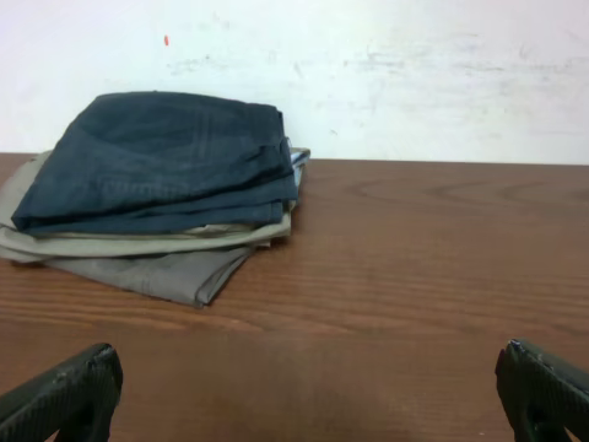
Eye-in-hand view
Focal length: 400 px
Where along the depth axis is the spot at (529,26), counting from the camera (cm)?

I'd estimate 49.9 cm.

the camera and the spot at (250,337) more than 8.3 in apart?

yes

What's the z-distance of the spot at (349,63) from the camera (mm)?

The depth is 533 mm.

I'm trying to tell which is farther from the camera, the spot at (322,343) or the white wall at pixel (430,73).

The white wall at pixel (430,73) is the farther one.

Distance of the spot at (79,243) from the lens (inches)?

Looks like 14.2 in.

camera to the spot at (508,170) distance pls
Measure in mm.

Somewhere near 583 mm.

